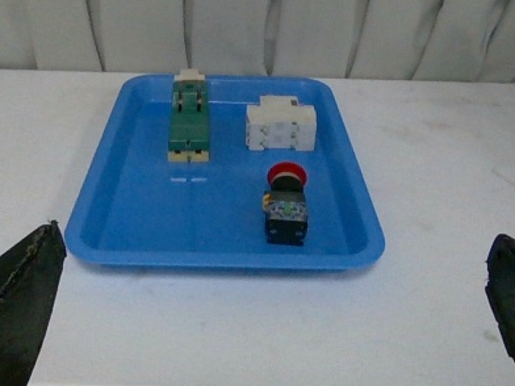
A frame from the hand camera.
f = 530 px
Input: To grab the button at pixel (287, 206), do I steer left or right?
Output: It's right for the button at pixel (287, 206).
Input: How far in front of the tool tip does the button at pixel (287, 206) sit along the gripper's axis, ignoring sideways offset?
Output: Around 11.2 inches to go.
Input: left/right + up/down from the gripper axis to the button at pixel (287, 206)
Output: It's 2.0 inches to the right and 9.0 inches down in the gripper's frame.
